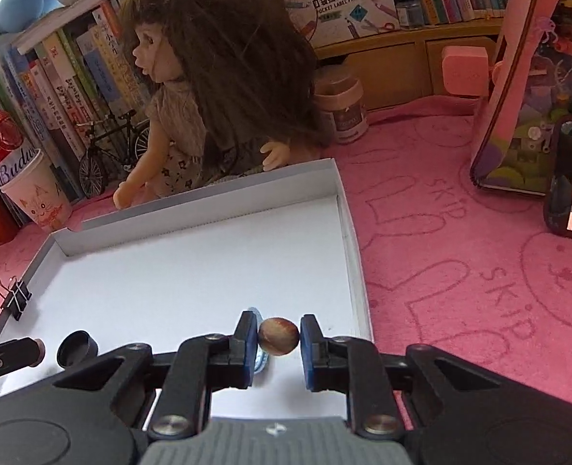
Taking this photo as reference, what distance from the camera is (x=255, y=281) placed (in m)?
0.241

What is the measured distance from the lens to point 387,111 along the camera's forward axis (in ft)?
1.208

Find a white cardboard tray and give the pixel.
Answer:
[352,246]

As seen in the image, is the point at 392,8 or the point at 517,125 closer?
the point at 517,125

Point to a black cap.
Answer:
[77, 348]

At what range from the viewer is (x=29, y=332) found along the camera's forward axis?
0.258 metres

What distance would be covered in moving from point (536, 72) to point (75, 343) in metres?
0.365

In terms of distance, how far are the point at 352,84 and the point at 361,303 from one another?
240 millimetres

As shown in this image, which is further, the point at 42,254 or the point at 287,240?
the point at 42,254

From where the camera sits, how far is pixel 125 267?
0.294 m

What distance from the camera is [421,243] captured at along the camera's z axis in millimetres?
229

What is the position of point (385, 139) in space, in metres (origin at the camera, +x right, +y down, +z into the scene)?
(0.100, -0.093, 0.343)

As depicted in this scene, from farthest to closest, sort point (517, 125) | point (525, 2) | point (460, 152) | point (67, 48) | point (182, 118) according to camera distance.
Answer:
point (67, 48) → point (182, 118) → point (460, 152) → point (517, 125) → point (525, 2)

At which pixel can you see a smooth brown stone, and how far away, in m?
[278,335], 0.129 m

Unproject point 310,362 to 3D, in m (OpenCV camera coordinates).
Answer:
(0.007, 0.035, 0.093)

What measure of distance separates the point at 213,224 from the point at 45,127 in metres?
0.328

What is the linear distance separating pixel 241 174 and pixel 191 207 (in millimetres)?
59

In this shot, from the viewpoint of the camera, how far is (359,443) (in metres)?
0.051

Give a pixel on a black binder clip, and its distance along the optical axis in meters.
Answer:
[17, 297], 0.260 meters

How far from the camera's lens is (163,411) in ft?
0.195

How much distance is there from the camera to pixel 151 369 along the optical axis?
0.271 feet
